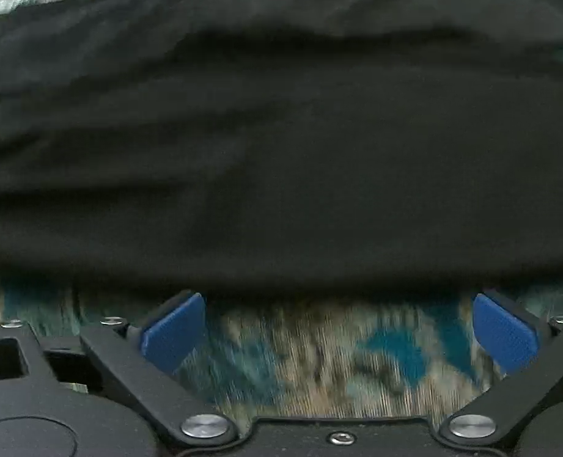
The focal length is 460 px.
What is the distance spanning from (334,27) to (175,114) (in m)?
0.145

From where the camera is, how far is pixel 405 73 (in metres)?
0.300

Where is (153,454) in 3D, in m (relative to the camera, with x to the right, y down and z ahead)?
(-0.019, 0.032, 0.057)

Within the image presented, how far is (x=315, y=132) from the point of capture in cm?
25.7

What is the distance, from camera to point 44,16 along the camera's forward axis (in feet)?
1.369

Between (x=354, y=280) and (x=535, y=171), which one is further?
(x=535, y=171)

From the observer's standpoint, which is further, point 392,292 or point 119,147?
point 119,147

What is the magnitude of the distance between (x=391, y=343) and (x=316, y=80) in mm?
189

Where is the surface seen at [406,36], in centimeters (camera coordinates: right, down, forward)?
(9.5, -14.9, 32.3)

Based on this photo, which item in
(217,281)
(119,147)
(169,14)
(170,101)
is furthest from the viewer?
(169,14)

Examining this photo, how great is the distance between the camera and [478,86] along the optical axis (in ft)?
0.949

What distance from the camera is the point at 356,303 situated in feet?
0.604

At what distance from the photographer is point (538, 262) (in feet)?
0.599

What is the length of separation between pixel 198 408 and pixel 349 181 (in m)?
0.176

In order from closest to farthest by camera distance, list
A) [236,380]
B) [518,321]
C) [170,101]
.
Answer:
[518,321], [236,380], [170,101]

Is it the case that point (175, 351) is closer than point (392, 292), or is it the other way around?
point (175, 351)

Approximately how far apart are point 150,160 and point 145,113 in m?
0.044

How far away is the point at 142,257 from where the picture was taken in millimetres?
197

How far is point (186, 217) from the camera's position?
214mm

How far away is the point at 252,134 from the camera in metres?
0.258

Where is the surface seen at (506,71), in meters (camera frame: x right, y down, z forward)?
(0.171, -0.119, 0.305)

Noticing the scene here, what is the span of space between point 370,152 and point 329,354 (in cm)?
12.1

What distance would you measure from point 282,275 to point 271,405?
54 millimetres
